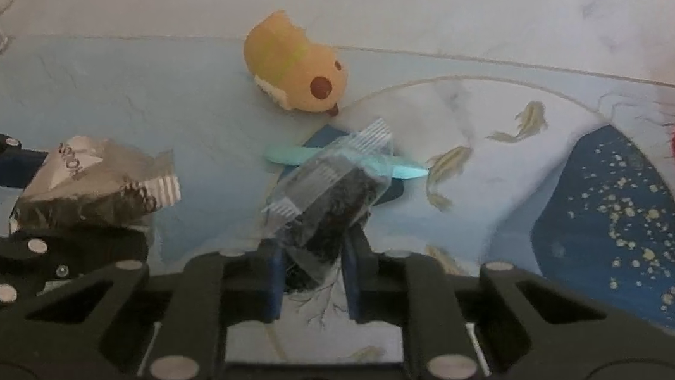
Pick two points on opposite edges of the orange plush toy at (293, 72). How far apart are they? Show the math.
Actual span: about 4.3 cm
Opposite edges: (273, 99), (315, 43)
Span in the image = sqrt((315 - 273)^2 + (99 - 43)^2) = 70 px
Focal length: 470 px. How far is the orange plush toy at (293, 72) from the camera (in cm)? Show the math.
Distance = focal length * actual span / span in the image = 470 * 4.3 / 70 = 28.9 cm
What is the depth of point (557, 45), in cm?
33.8
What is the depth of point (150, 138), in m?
0.312
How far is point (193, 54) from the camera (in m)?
0.381
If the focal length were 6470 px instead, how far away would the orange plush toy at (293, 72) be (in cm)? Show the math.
Distance = focal length * actual span / span in the image = 6470 * 4.3 / 70 = 397.4 cm
